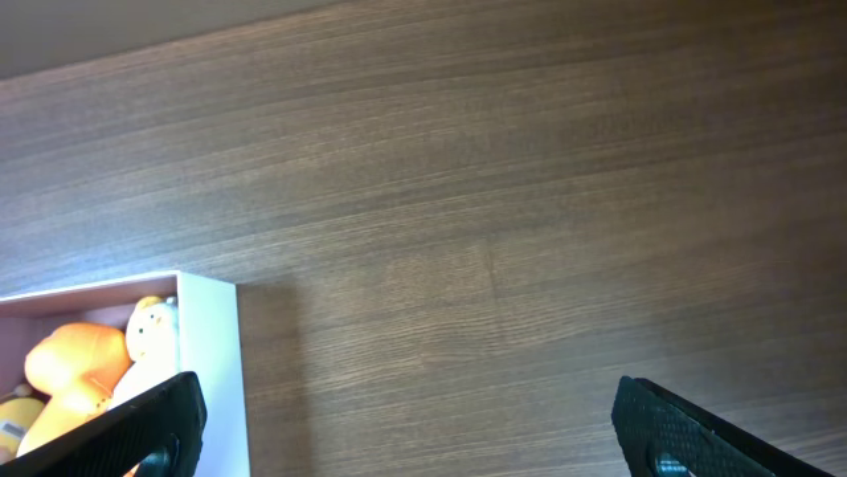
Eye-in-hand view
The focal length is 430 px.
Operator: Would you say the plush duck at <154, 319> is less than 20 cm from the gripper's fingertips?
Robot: no
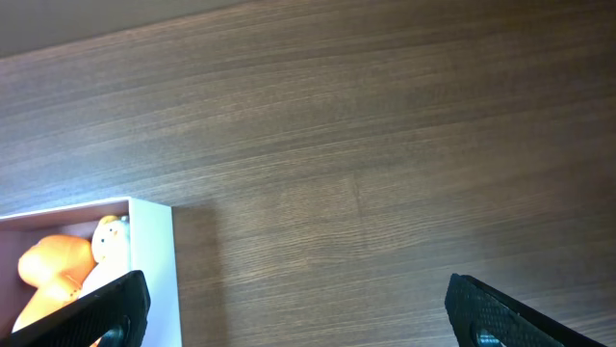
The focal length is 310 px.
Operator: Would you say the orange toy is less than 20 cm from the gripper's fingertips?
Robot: no
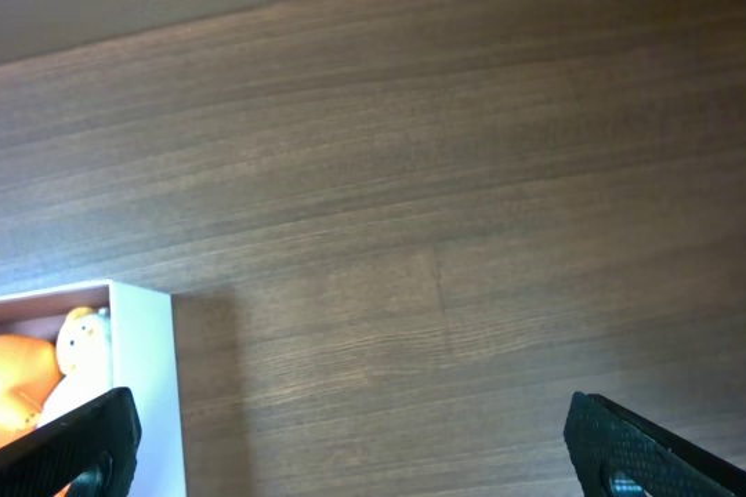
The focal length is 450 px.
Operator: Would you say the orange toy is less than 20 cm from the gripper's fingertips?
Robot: no
